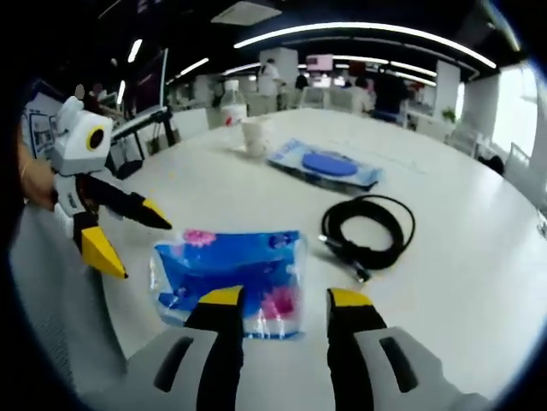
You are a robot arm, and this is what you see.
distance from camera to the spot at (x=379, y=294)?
13.6 centimetres
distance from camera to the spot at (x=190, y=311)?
12.1 centimetres
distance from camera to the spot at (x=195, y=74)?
375.3 centimetres
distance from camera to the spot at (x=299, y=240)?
17.6 centimetres
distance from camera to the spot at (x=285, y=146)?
36.5 centimetres
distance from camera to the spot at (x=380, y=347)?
4.6 centimetres
